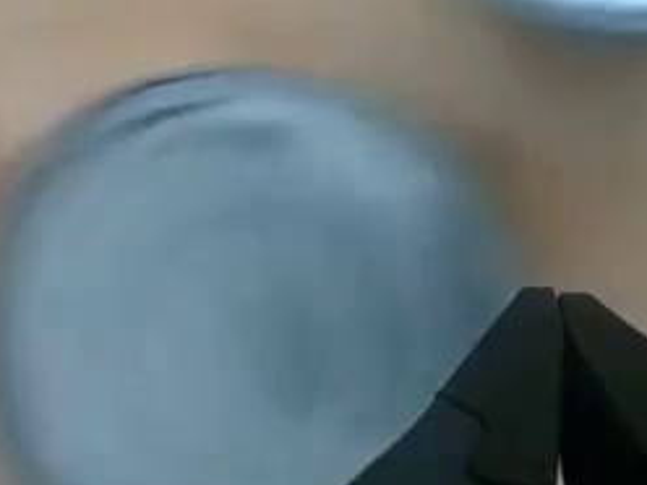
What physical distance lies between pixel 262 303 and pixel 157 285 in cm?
1.6

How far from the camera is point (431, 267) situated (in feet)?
0.415

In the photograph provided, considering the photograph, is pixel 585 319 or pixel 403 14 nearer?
pixel 585 319

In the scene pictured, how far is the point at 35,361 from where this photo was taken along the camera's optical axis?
141mm

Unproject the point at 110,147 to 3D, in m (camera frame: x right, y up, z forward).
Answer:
(-0.031, 0.015, 0.134)

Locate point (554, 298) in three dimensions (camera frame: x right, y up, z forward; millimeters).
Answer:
(28, -7, 101)

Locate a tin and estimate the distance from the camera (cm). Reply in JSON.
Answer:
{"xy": [233, 277], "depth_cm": 13.2}

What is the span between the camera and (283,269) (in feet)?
0.429

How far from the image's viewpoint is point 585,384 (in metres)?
0.081

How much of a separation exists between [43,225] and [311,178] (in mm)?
42

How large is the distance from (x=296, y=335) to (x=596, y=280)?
2.08 inches

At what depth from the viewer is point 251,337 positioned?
0.133 meters

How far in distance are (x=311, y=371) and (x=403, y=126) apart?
0.154 feet

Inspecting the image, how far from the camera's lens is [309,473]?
134mm

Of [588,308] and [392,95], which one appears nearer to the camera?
[588,308]

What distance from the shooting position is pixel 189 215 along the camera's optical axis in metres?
0.132

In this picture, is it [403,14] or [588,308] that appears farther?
[403,14]

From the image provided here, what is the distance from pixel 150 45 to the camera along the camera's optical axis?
0.540 ft
